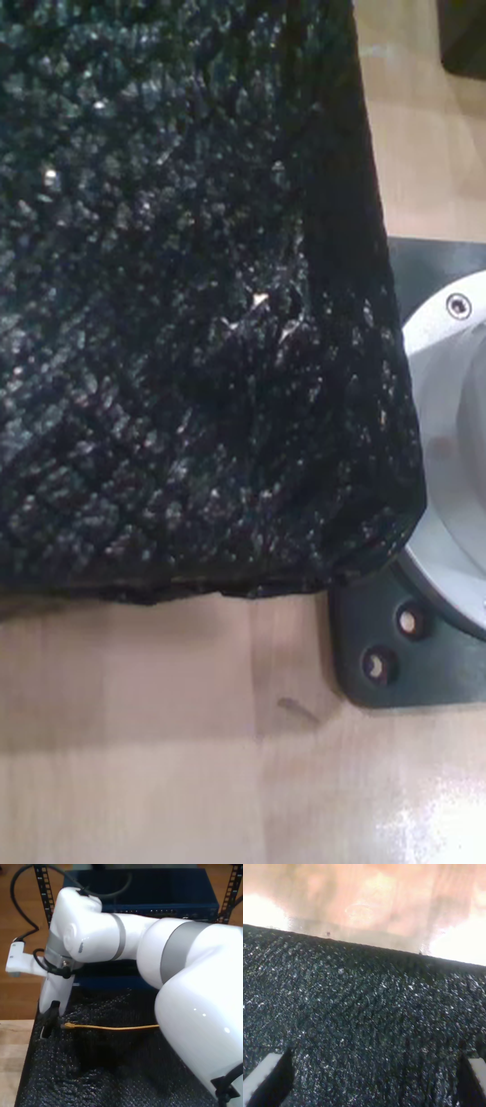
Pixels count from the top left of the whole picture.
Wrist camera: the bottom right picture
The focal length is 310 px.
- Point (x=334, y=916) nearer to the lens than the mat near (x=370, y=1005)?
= No.
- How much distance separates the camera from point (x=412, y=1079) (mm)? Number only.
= 258
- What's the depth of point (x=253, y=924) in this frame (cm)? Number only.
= 39.0
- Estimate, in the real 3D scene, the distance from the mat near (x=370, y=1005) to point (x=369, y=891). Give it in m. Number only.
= 0.157
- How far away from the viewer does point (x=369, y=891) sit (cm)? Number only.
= 36.0
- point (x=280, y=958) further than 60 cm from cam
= No.
